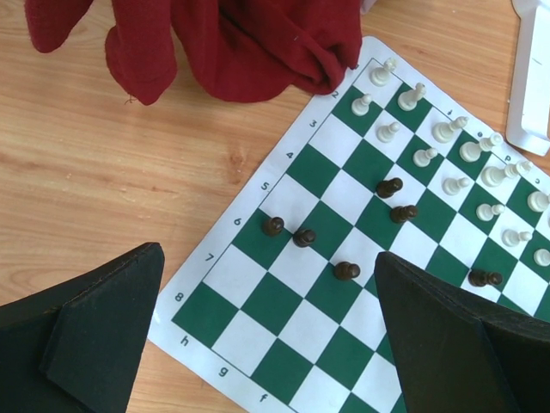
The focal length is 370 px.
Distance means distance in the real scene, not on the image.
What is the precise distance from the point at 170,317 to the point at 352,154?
0.204m

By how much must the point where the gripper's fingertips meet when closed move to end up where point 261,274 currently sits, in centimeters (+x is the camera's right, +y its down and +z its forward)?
(-0.8, 3.4, 14.8)

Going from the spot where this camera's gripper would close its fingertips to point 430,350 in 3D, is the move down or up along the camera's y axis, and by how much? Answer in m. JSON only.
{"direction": "down", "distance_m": 0.018}

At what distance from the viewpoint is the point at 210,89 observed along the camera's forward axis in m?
0.266

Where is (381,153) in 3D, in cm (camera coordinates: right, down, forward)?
(9.7, -4.8, 33.8)

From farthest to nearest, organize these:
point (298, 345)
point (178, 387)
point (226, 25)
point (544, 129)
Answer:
1. point (544, 129)
2. point (226, 25)
3. point (298, 345)
4. point (178, 387)

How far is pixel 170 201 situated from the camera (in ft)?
0.967

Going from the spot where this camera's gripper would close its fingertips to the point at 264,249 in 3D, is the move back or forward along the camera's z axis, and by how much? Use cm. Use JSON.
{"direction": "forward", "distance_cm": 15.2}

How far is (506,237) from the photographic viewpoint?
343 mm

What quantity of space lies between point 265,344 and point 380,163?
185 mm

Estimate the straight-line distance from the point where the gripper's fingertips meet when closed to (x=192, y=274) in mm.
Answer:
155

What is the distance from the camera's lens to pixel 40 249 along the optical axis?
10.62 inches

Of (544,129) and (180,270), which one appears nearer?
(180,270)

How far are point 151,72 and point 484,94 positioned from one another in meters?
0.335

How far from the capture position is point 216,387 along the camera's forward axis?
276 millimetres

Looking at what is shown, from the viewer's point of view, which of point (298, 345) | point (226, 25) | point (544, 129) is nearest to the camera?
point (298, 345)

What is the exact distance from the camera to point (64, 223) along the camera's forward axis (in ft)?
0.907

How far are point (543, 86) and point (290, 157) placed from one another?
0.266m

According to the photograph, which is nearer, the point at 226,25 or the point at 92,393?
the point at 92,393

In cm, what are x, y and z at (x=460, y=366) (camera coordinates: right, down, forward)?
(4.1, 3.6, 8.2)

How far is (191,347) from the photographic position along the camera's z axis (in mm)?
277

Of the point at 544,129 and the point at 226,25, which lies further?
the point at 544,129

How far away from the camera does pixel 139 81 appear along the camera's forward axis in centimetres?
18.8

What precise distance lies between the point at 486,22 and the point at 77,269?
1.500 feet

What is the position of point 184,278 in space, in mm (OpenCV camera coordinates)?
(-70, 56, 286)

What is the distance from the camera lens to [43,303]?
3.31 inches

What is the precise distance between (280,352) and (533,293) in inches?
9.52
